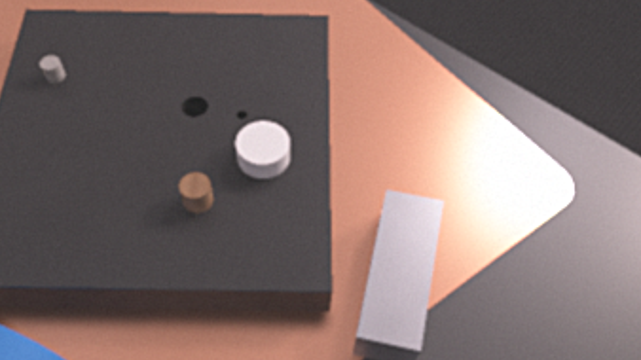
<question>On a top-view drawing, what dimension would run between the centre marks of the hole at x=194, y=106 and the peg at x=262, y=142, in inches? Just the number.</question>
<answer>1.8</answer>
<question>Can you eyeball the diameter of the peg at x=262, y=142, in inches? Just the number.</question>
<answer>0.9</answer>
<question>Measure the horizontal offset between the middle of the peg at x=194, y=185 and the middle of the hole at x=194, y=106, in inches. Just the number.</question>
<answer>2.1</answer>
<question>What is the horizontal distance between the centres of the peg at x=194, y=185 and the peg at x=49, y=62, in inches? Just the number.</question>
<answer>4.1</answer>
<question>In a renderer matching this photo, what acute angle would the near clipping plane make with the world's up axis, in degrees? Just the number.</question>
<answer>55</answer>
